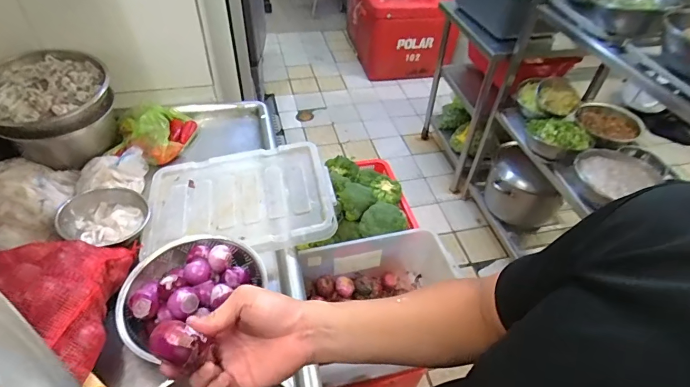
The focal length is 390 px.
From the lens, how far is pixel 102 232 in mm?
840

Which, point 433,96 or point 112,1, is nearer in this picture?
point 112,1

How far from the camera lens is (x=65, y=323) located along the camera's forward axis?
23.21 inches

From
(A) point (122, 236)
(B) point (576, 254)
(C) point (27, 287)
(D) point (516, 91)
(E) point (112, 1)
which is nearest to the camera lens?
(B) point (576, 254)

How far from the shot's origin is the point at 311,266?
3.253 feet

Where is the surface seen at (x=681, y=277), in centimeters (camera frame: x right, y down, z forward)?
(19.1, 4.8, 22.3)

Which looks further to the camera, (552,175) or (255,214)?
(552,175)

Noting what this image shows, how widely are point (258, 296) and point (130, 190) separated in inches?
25.73

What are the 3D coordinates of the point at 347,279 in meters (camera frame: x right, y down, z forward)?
(0.007, 0.223, 1.016)

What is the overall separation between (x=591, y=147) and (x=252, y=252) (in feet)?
4.026

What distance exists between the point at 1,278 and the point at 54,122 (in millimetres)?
417

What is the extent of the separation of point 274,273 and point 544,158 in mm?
1066

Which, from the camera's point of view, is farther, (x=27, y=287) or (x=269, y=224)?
(x=269, y=224)

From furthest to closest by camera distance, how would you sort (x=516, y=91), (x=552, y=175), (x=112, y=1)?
(x=516, y=91) → (x=552, y=175) → (x=112, y=1)

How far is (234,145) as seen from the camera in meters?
1.159

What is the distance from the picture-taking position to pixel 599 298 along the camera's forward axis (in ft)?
0.824

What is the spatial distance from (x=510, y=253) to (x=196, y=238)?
1478mm

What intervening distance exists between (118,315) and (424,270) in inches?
29.47

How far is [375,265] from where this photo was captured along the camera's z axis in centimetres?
105.9

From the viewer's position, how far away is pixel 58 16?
96.0 centimetres

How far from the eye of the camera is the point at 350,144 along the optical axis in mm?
2411

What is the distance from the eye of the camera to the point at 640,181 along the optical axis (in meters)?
1.283

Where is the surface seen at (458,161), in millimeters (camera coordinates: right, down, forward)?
(607, -170, 2101)
